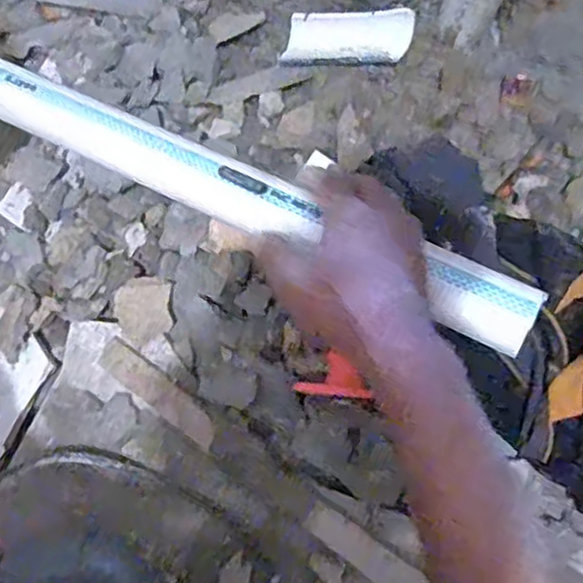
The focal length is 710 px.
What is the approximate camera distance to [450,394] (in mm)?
552

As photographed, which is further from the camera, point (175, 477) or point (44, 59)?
point (44, 59)

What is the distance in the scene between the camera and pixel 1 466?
23.48 inches

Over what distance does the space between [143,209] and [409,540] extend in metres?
0.338

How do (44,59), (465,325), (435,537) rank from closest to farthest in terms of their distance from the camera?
(465,325) < (435,537) < (44,59)

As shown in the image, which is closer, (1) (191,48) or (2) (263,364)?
(2) (263,364)

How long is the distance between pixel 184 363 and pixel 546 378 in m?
0.277

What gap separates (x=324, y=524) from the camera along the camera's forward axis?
572 millimetres

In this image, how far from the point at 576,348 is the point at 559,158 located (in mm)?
214

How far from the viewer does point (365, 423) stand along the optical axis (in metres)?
0.563

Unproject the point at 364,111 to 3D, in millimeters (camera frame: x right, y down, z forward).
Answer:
(67, -165, 648)

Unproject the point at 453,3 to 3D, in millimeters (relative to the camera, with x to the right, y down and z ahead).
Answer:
(141, -252, 614)

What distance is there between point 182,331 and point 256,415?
0.090 m

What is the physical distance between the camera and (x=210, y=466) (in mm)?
573

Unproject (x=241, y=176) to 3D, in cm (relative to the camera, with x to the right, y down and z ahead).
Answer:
(-3.7, -8.4, 51.7)

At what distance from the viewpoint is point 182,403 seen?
1.892 feet

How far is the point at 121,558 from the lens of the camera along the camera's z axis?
57.9 centimetres

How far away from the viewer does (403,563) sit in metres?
0.565

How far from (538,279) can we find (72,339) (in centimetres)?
38.1

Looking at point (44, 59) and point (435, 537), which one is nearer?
point (435, 537)

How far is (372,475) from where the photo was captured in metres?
0.565

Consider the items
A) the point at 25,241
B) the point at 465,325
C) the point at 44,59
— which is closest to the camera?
the point at 465,325

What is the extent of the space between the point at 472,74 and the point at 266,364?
1.080 feet
